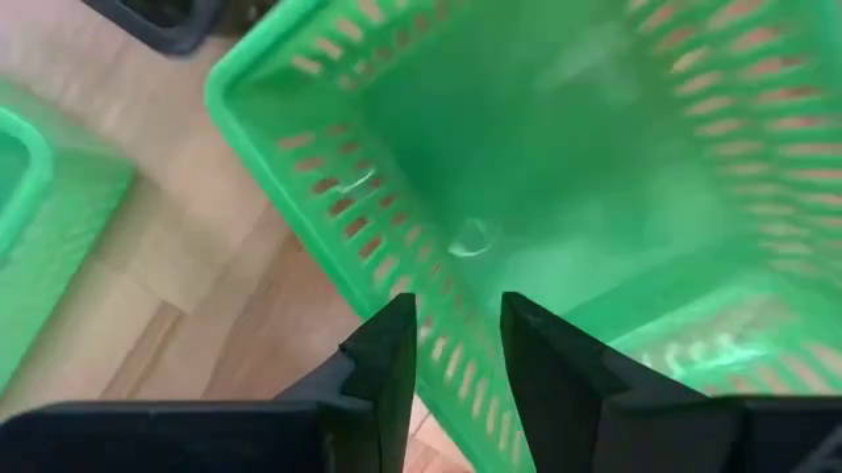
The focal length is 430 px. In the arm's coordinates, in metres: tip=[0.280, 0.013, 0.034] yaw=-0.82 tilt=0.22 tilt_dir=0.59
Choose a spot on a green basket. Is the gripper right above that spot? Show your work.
Green basket: at (569, 151)
Spot straight below the gripper: (449, 280)
Gap right in the picture ≈ 0.042 m
Gap up in the picture ≈ 0.044 m
Picture right, in the arm's axes = (cos(yaw), sin(yaw)) = (cos(-0.82), sin(-0.82)) = (0.682, -0.731)
Picture up, in the arm's axes = (-sin(yaw), cos(yaw)) = (0.731, 0.682)
Move = gap right × picture right + gap up × picture up = 0.042 × (0.682, -0.731) + 0.044 × (0.731, 0.682) = (0.061, -0.001) m
Goal = tip + move = (0.280, 0.013) + (0.061, -0.001) = (0.341, 0.012) m
Length of the move = √(0.061² + (-0.001)²) = 0.061 m
Lined up (within 0.02 m)? 0.061 ≥ 0.02, so no
